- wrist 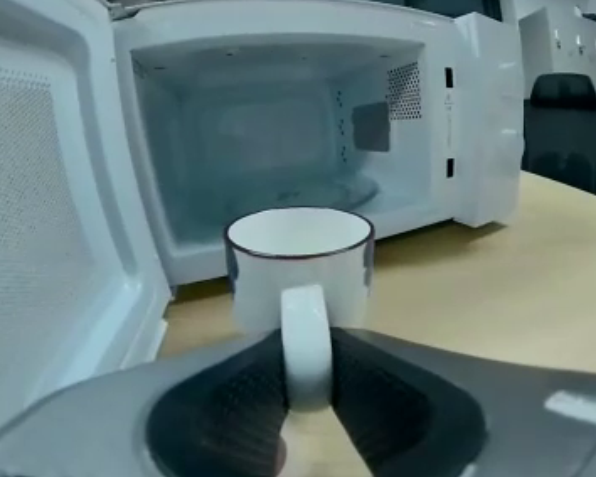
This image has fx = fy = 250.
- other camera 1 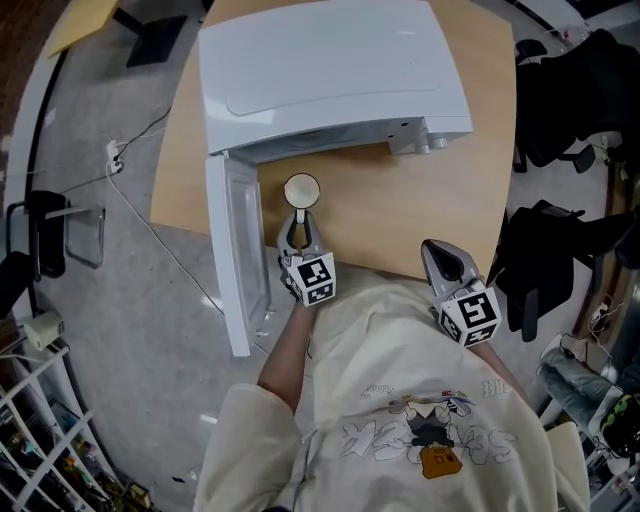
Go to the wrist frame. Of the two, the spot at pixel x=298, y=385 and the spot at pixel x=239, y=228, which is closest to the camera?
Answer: The spot at pixel x=298, y=385.
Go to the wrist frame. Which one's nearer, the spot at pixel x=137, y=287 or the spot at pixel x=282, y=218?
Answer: The spot at pixel x=282, y=218.
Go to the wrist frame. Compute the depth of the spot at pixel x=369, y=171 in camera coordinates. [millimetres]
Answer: 387 mm.
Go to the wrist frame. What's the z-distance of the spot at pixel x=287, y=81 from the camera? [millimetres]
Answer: 410 mm.
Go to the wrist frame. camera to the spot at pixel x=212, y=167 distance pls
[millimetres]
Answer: 437 mm.
